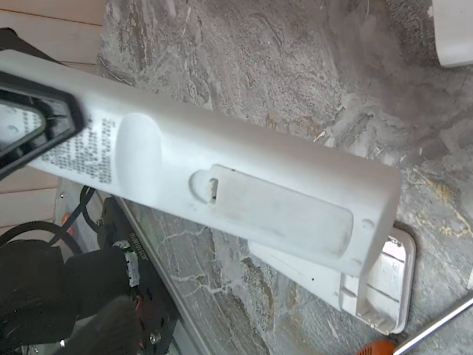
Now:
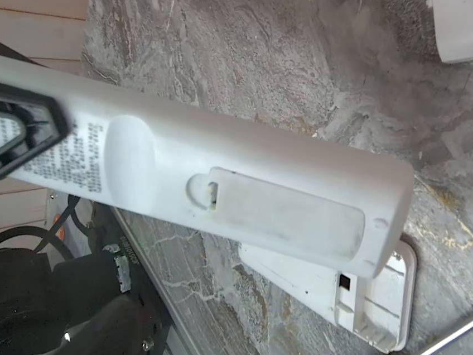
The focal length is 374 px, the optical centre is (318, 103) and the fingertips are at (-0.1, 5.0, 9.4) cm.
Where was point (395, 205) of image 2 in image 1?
[382, 206]
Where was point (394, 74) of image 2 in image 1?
[397, 77]
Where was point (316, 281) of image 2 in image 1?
[322, 268]
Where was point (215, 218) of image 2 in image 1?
[215, 212]
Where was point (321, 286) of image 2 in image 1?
[326, 273]
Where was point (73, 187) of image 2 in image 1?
[85, 178]
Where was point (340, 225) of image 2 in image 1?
[330, 224]
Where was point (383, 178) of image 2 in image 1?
[372, 181]
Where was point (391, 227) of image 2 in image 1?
[378, 227]
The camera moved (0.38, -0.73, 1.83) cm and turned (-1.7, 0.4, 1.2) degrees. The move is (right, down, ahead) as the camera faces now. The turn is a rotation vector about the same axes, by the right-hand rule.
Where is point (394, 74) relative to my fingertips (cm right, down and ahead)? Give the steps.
Match in image 1: (397, 77)
Lens distortion: small
Corrected for the turn = (397, 77) rotated by (1.7, -0.4, -1.2) degrees = (394, 64)
Parallax in y = 64 - 74 = -10 px
Pixels from centre = 64 - 103 = -39 px
Depth = (focal length * move down - pixels from centre * move ahead) / parallax = (374 * (-0.73) - (-39) * 1.83) / (-10) = (-273.02 - (-71.37)) / (-10) = -201.65 / (-10) = 20.2 cm
Right of the camera = (x - centre x) * depth / focal length = (394 - 318) * 20.2 / 374 = 4.1 cm
Down from the camera = (y - centre y) * depth / focal length = (74 - 103) * 20.2 / 374 = -1.6 cm
From the fingertips = (right, down, depth) - fingertips = (4.1, -1.6, 20.2) - (-0.1, 5.0, 9.4) = (4.2, -6.6, 10.8) cm
Is that point where the fingertips would close? no
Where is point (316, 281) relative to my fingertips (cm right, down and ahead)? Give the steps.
Match in image 1: (322, 268)
Lens distortion: small
Corrected for the turn = (322, 268) rotated by (1.7, -0.4, -1.2) degrees = (323, 255)
Parallax in y = 255 - 281 = -26 px
Pixels from centre = 255 - 103 = 152 px
Depth = (focal length * move down - pixels from centre * move ahead) / parallax = (374 * (-0.73) - 152 * 1.83) / (-26) = (-273.02 - 278.16) / (-26) = -551.18 / (-26) = 21.2 cm
Right of the camera: about -0.1 cm
Down from the camera: about 9.4 cm
From the fingertips = (right, down, depth) - fingertips = (-0.1, 9.4, 21.2) - (-0.1, 5.0, 9.4) = (0.0, 4.4, 11.8) cm
Is that point where the fingertips would close? no
